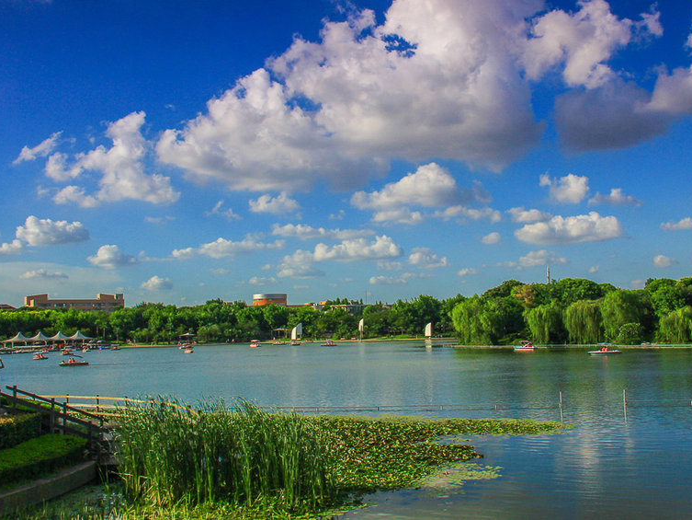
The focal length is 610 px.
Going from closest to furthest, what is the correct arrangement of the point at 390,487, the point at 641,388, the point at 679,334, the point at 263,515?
the point at 263,515, the point at 390,487, the point at 641,388, the point at 679,334

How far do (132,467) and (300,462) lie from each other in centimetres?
429

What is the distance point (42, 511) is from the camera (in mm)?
14331

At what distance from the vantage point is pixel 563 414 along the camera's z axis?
2804 centimetres

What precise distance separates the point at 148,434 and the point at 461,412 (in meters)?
17.9

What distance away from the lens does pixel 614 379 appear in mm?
41872

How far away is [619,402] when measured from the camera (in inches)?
1213

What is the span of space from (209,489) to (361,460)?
18.3ft

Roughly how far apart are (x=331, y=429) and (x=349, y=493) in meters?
8.26

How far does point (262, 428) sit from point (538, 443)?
36.4 feet

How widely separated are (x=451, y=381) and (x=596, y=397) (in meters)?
14.0

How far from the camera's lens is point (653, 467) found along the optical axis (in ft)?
58.7

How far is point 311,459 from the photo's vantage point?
14.7 metres

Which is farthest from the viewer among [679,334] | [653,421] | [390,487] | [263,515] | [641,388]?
[679,334]

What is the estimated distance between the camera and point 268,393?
4298 cm

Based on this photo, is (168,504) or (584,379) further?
(584,379)

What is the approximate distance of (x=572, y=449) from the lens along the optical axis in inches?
801

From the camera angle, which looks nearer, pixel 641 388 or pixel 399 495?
pixel 399 495

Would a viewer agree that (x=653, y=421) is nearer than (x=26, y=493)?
No

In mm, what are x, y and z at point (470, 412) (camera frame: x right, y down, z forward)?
(6072, 7413, 29283)

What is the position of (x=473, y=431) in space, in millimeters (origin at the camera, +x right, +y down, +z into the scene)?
(4952, 6627, 23363)

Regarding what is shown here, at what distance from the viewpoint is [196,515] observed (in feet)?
45.2

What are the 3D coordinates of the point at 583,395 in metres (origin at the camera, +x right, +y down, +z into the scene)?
(13.63, 7.78, 34.47)
